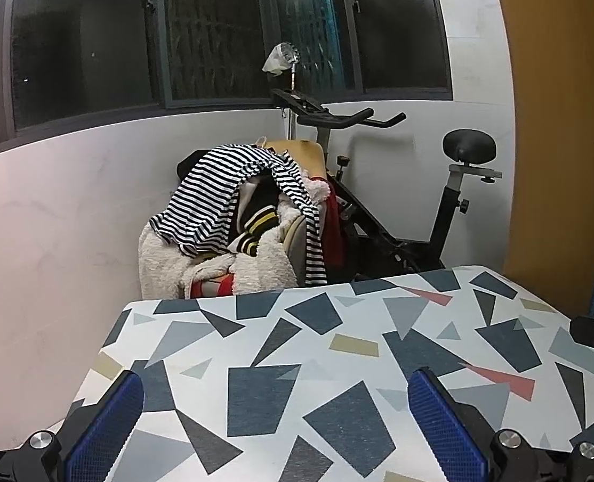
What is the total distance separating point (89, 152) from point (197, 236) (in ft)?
1.628

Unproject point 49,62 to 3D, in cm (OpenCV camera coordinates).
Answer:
(-92.7, -73.7, 85.8)

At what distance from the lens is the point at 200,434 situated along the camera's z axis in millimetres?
367

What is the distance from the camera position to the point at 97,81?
105.7 centimetres

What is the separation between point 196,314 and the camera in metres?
0.674

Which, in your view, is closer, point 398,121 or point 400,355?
point 400,355

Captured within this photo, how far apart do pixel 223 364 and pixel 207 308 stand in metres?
0.206

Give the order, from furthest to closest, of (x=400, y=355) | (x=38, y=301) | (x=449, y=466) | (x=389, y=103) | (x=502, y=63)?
(x=389, y=103)
(x=502, y=63)
(x=38, y=301)
(x=400, y=355)
(x=449, y=466)

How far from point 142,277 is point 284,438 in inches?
35.61

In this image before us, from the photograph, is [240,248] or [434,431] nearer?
[434,431]

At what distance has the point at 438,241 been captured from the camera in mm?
1176

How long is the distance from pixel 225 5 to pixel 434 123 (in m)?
1.329

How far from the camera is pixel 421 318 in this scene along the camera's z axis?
59.9cm

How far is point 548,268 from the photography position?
2.249 feet

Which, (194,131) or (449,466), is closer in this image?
(449,466)

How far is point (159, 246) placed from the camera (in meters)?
1.027

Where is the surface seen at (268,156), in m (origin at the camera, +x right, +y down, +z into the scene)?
(-0.091, -0.278, 1.055)

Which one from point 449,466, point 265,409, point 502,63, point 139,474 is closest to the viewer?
point 449,466

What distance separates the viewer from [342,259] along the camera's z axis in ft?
4.051

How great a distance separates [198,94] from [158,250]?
95.5 cm

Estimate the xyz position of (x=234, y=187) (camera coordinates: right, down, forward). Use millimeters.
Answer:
(-188, -165, 985)

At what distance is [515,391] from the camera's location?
1.228 feet

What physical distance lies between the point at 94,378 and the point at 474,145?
124.6 centimetres
